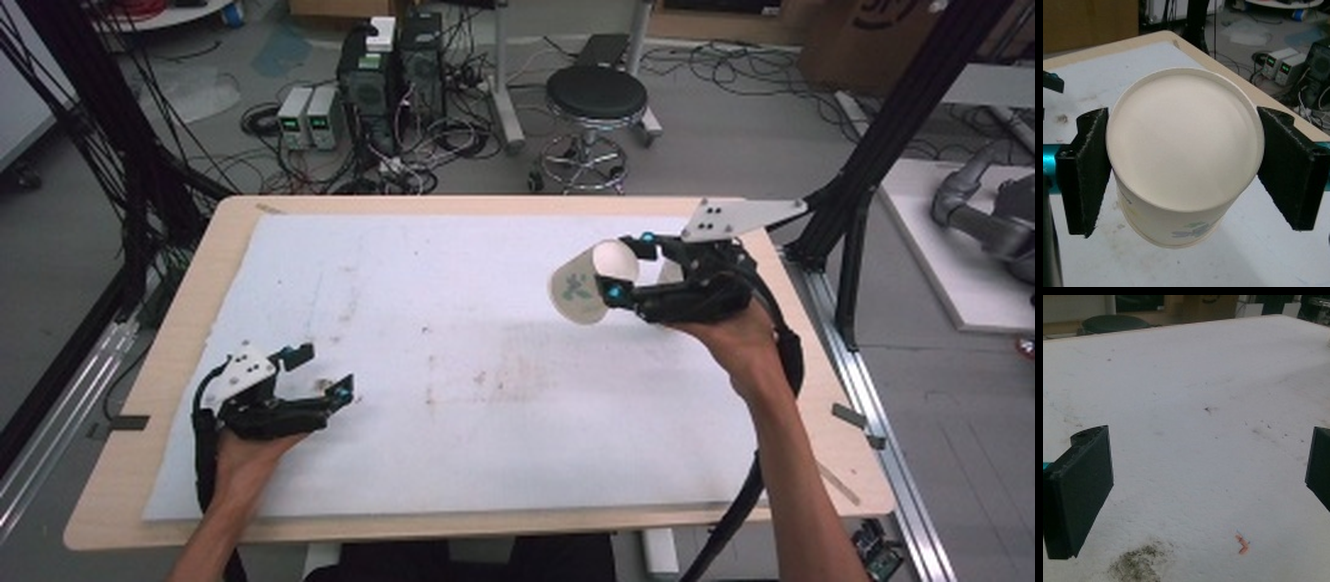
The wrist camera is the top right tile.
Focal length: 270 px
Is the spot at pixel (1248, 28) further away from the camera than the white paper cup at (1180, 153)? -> Yes
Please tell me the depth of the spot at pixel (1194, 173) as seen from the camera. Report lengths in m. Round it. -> 0.09m
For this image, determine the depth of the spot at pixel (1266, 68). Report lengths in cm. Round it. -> 188cm
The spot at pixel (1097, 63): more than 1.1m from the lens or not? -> No
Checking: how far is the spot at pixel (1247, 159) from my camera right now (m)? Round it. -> 0.10m
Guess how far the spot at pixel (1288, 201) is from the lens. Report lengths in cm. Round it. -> 9cm
